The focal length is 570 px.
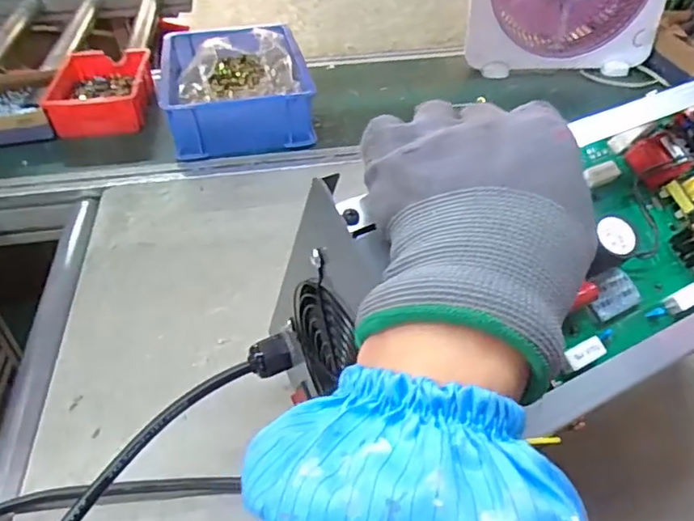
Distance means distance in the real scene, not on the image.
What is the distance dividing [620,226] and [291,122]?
1.949 ft

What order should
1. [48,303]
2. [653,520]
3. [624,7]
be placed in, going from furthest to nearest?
[624,7]
[48,303]
[653,520]

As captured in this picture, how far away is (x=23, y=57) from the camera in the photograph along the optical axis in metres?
1.504

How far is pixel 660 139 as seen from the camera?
33.8cm

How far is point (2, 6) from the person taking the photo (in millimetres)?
1467

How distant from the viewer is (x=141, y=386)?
50.6 centimetres

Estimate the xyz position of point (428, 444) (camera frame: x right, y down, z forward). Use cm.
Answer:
(2.2, 5.0, 15.4)

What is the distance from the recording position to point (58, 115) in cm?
82.9

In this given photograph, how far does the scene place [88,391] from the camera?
1.644 ft

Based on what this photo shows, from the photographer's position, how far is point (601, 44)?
1004mm

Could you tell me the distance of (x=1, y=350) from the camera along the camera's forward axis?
913 mm

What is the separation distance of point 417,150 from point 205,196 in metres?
0.568

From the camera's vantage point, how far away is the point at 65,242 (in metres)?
0.704

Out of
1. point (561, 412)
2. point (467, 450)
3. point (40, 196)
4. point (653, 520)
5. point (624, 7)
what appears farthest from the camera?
point (624, 7)

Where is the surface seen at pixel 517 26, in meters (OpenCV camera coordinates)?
(0.300, -0.413, 0.997)

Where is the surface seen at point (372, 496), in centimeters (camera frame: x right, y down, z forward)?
(0.6, 6.0, 14.3)

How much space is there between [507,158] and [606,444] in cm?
33.8

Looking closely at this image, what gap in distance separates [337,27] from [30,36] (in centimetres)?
86.6

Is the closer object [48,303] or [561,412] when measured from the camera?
[561,412]

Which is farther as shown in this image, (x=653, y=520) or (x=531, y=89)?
(x=531, y=89)

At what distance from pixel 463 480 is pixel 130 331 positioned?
477mm

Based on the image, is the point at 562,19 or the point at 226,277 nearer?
the point at 226,277

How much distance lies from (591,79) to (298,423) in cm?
102.8
